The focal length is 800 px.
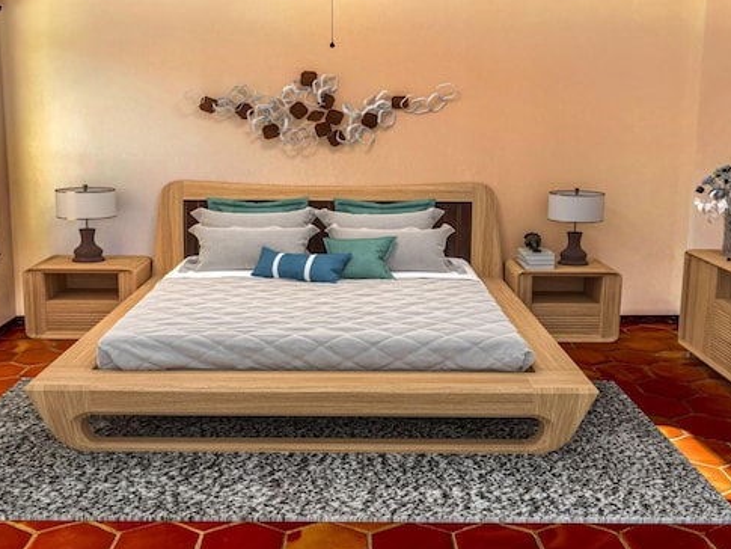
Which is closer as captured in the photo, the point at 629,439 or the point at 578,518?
the point at 578,518

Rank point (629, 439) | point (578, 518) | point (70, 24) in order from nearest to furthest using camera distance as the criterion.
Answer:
1. point (578, 518)
2. point (629, 439)
3. point (70, 24)

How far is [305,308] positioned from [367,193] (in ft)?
5.10

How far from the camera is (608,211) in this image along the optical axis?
5.48 meters

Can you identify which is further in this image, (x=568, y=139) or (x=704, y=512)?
(x=568, y=139)

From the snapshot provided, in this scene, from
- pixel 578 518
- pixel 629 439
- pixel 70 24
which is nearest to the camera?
pixel 578 518

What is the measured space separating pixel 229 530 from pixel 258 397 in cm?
62

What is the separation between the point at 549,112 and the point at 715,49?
1103 mm

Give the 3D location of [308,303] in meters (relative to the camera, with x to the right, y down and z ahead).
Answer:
(-0.29, 0.15, 4.08)

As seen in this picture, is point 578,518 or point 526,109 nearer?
point 578,518

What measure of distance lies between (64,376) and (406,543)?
1637 millimetres

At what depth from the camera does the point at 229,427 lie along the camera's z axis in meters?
3.84

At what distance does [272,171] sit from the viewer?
5381 mm

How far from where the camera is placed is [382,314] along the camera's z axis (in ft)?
12.7

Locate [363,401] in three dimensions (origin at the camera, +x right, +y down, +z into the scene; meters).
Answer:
(-0.01, 0.54, 3.40)

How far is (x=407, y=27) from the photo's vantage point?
521 cm

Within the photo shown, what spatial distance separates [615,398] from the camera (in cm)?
421

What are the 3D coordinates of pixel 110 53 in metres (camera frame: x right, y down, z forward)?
(-1.69, -1.46, 5.21)

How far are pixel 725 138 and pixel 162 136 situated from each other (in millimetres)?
3652

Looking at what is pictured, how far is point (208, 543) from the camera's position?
285cm

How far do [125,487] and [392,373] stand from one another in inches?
47.3

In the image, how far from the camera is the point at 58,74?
523 cm

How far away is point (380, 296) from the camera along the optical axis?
13.9 ft
